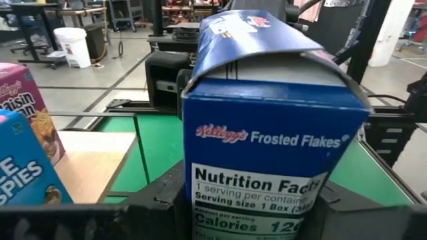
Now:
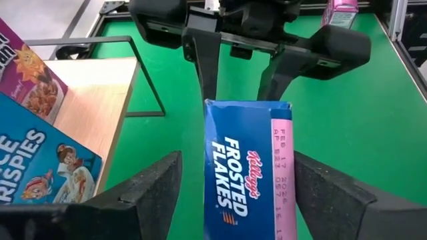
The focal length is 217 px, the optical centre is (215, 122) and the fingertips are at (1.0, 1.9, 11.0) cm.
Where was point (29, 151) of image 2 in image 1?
[22, 180]
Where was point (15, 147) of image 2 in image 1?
[14, 171]
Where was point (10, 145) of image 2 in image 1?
[10, 168]
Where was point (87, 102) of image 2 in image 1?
[81, 165]
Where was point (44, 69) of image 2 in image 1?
[52, 130]
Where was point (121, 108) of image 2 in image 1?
[113, 172]
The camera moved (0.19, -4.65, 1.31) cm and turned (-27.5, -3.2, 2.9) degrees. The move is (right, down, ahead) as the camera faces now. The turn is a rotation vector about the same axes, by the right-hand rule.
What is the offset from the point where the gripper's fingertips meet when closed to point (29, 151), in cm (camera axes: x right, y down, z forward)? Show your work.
In image 1: (22, 180)
Lens distortion: small
Without the rotation = (22, 180) rotated by (27.5, 3.2, -2.9) degrees = (46, 82)
Shift in y = 82 − 151 = -69 px
Pixels from centre = 82 − 122 = -40 px
Depth = (focal length × move down − pixels from centre × move ahead) ÷ shift = (217 × (-4.65) − (-40) × 1.31) ÷ (-69) = (-1009.05 − (-52.4)) ÷ (-69) = -956.65 ÷ (-69) = 13.9 cm
Right of the camera ≈ -12.1 cm
Down from the camera ≈ 1.9 cm
Offset = (right, down, depth) − fingertips = (-12.1, 1.9, 13.9) − (1.0, 1.9, 11.0) = (-13.1, 0.0, 2.9) cm
If I closed now, would that point be between the fingertips? no
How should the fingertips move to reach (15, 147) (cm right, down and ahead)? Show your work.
In image 1: (14, 171)
Lens distortion: small
Without the rotation = (14, 171) rotated by (27.5, 3.2, -2.9) degrees = (36, 75)
Shift in y = 75 − 147 = -72 px
Pixels from centre = 75 − 122 = -47 px
Depth = (focal length × move down − pixels from centre × move ahead) ÷ shift = (217 × (-4.65) − (-47) × 1.31) ÷ (-72) = (-1009.05 − (-61.57)) ÷ (-72) = -947.48 ÷ (-72) = 13.2 cm
Right of the camera = (x − centre x) × depth ÷ focal length = (15 − 215) × 13.2 ÷ 217 = -12.2 cm
Down from the camera = (y − centre y) × depth ÷ focal length = (147 − 122) × 13.2 ÷ 217 = 1.5 cm
Offset = (right, down, depth) − fingertips = (-12.2, 1.5, 13.2) − (1.0, 1.9, 11.0) = (-13.2, -0.4, 2.2) cm
If I closed now, would that point be between the fingertips? no
